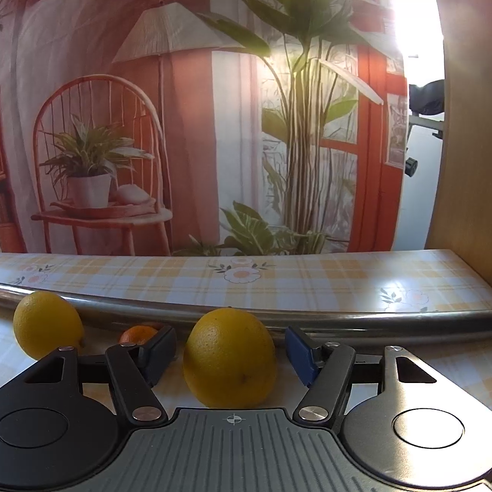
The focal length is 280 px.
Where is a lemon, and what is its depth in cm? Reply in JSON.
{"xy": [229, 358], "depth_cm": 13.5}
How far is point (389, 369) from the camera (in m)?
0.07
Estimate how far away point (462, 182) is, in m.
0.30
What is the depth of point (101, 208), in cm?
63.7
